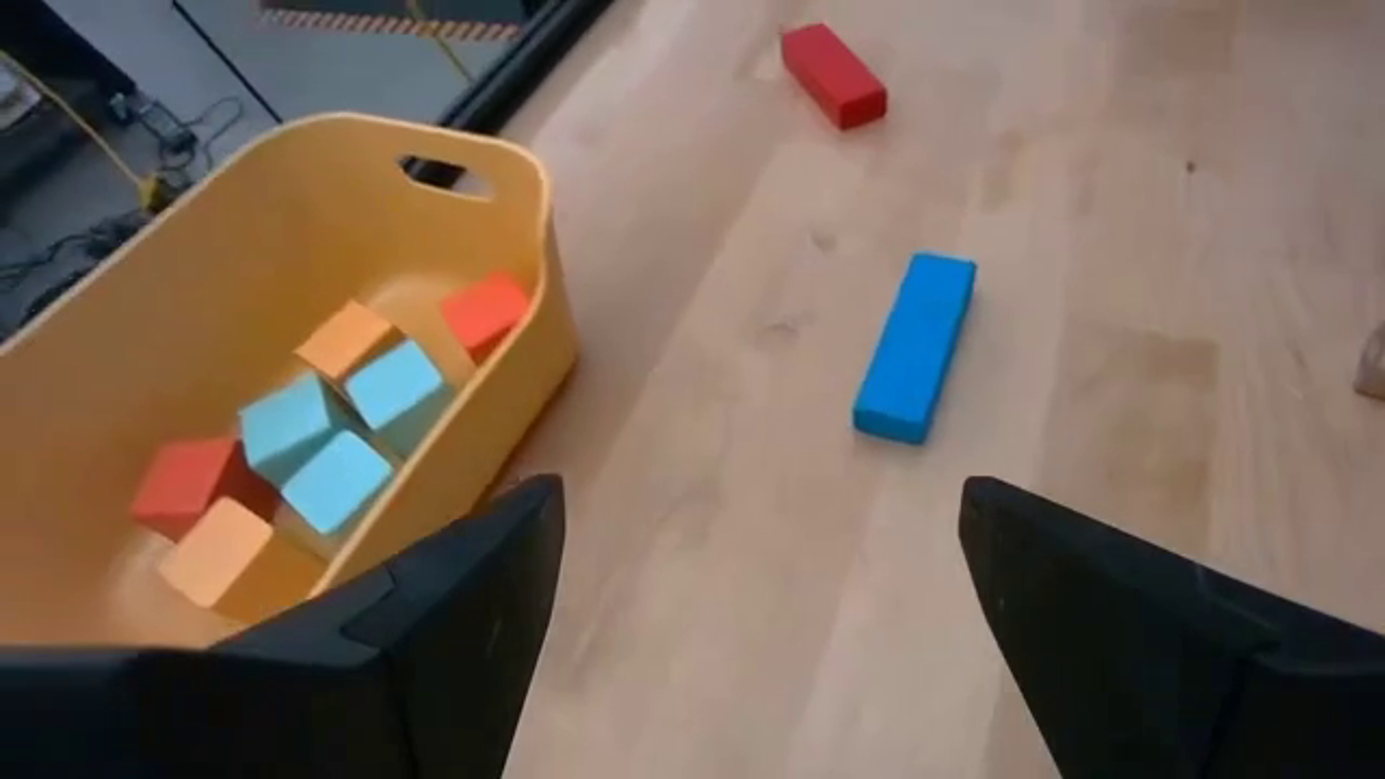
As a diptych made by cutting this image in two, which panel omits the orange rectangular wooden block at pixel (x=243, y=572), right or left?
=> Right
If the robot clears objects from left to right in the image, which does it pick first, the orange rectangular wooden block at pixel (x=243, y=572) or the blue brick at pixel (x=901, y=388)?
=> The orange rectangular wooden block
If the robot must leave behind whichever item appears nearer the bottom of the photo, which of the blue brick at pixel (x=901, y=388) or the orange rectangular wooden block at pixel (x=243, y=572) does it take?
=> The blue brick
